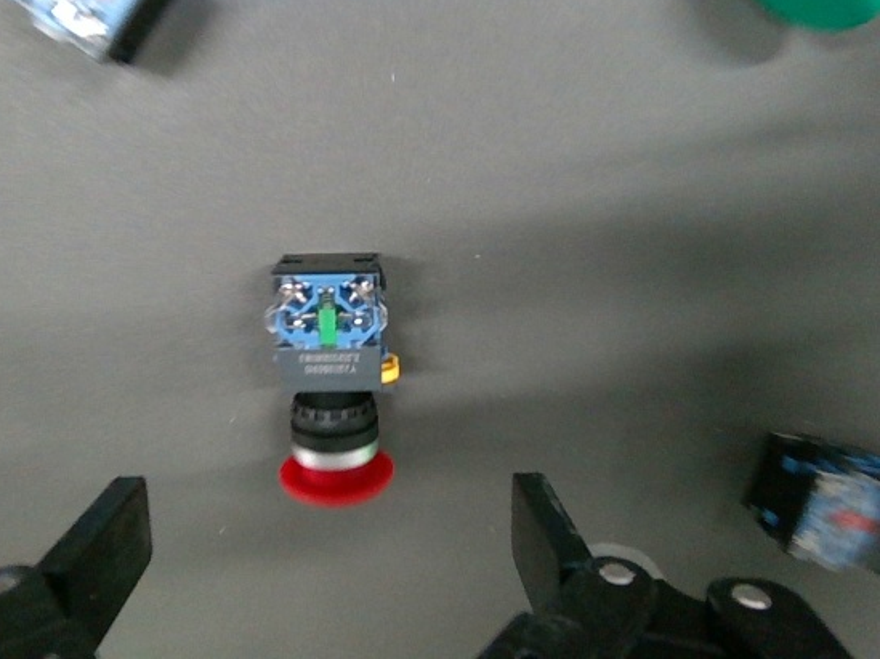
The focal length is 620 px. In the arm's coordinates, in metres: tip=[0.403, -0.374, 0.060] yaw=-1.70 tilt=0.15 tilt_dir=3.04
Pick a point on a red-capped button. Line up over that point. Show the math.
Red-capped button: pixel (331, 371)
Spot straight below the gripper: (339, 447)
Error right in the picture ~ -0.002 m
Error up in the picture ~ 0.025 m
Picture right, in the arm's axes = (cos(yaw), sin(yaw)) = (cos(-1.70), sin(-1.70)) = (-0.129, -0.992)
Picture up, in the arm's axes = (-sin(yaw), cos(yaw)) = (0.992, -0.129)
Move = error right * picture right + error up * picture up = -0.002 * (-0.129, -0.992) + 0.025 * (0.992, -0.129) = (0.025, -0.001) m
New position = tip + move = (0.403, -0.374) + (0.025, -0.001) = (0.428, -0.375) m
Length of the move = sqrt(0.025**2 + (-0.001)**2) = 0.025 m
Lined up already (within 0.02 m)? 0.025 >= 0.02, so no
